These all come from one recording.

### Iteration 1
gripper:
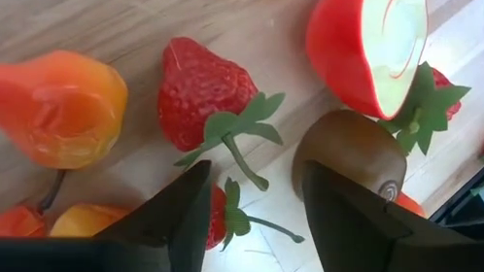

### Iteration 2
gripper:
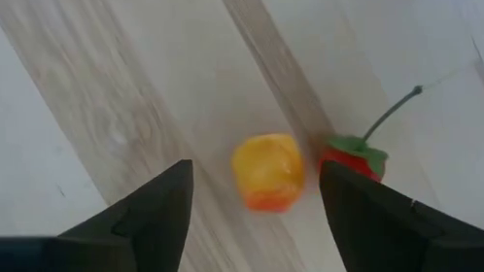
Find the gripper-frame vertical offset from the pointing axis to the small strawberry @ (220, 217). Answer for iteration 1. 0.5 inches down
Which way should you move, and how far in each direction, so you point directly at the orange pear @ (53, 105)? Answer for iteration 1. 1.9 inches left, 1.4 inches up
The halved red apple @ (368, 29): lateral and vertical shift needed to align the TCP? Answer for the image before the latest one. 1.1 inches right, 1.9 inches up
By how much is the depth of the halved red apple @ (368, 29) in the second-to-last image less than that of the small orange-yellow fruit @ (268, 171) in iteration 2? 0.9 inches
